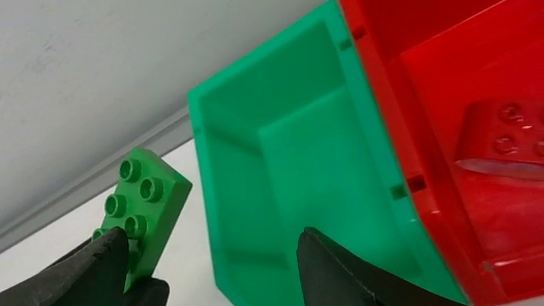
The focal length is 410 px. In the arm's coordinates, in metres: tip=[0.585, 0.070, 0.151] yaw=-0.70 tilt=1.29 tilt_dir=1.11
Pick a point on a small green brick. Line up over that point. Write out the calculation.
Small green brick: pixel (147, 201)
Where the gripper would land: (371, 272)
Error right in the picture ≈ -0.013 m
Error up in the picture ≈ 0.012 m
Picture right, in the arm's axes = (cos(yaw), sin(yaw)) = (cos(-0.70), sin(-0.70)) = (0.765, -0.644)
Picture up, in the arm's axes = (-sin(yaw), cos(yaw)) = (0.644, 0.765)
Move = error right × picture right + error up × picture up = -0.013 × (0.765, -0.644) + 0.012 × (0.644, 0.765) = (-0.002, 0.018) m
Target = tip + move = (0.585, 0.070) + (-0.002, 0.018) = (0.583, 0.088) m
Length of the move = √((-0.002)² + 0.018²) = 0.018 m
Already lined up (within 0.02 m)? 0.018 < 0.02, so yes
